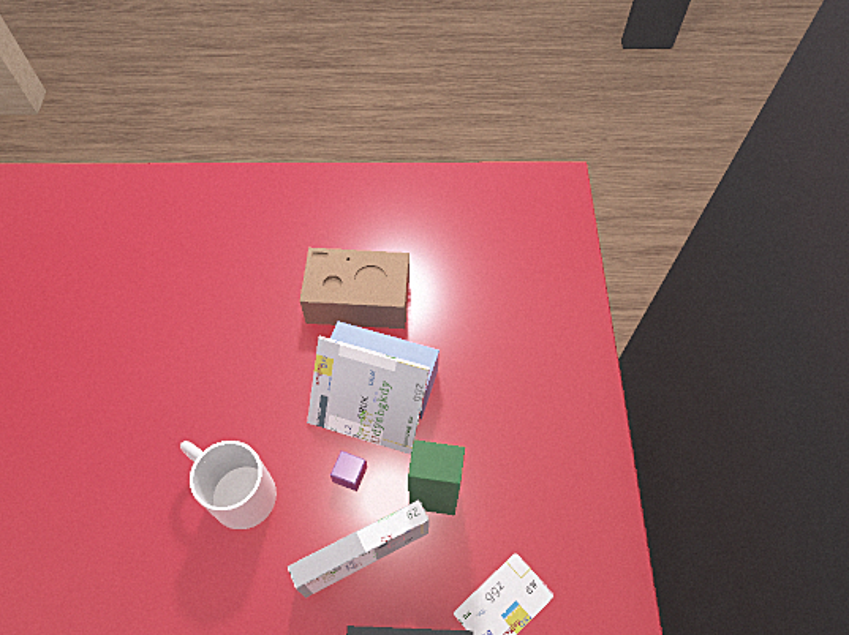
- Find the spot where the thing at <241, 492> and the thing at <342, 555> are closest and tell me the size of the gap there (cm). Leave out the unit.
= 6.8
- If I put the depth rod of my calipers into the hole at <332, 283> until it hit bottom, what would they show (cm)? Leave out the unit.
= 0.6
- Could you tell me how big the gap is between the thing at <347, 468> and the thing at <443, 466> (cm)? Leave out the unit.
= 5.0
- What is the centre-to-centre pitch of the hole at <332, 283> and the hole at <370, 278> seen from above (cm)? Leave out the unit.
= 4.4
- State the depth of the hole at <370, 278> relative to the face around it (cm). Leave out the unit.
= 0.3
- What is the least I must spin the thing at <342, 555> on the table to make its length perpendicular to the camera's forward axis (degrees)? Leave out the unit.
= 27
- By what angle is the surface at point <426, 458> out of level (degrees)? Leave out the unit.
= 0
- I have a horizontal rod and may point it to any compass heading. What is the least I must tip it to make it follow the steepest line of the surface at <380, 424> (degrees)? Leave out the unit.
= 54
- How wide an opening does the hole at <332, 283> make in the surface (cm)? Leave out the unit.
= 2.2
